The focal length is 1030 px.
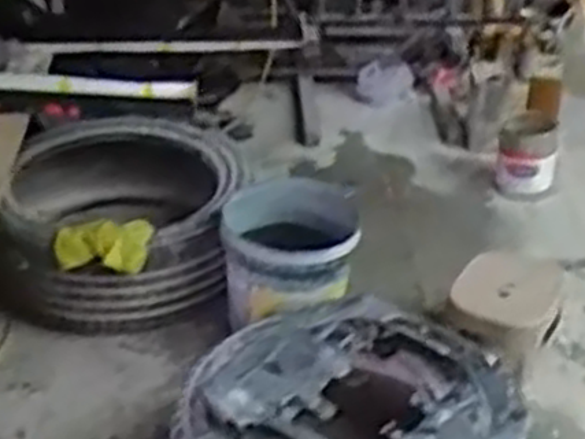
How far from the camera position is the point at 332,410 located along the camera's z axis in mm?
1908

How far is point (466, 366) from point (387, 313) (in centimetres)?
18.6

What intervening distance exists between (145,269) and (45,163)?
64.2 centimetres

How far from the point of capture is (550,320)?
227.4 centimetres

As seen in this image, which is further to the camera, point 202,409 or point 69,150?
point 69,150

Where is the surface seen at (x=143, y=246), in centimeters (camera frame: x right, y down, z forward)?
(-33.4, 6.0, 229.6)

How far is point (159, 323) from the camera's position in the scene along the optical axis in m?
2.431

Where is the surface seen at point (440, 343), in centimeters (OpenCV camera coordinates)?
(28.9, 24.3, 200.5)

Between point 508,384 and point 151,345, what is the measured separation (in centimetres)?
91.0

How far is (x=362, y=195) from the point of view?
2.825 metres

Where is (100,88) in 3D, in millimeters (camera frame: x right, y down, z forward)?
(-460, -312, 2482)

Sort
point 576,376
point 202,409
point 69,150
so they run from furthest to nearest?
point 69,150 → point 576,376 → point 202,409

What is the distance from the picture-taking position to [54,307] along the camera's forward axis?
2.374 meters

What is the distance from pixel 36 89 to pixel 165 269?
1.842ft

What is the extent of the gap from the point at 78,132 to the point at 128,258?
0.536 m

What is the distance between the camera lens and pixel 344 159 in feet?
9.732

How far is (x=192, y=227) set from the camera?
7.637 ft

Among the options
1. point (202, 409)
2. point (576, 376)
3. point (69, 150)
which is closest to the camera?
point (202, 409)

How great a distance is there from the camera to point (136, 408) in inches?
84.09

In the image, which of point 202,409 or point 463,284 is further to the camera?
point 463,284

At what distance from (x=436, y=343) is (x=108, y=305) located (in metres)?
0.812

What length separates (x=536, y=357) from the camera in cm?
230.5

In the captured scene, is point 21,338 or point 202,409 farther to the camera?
point 21,338
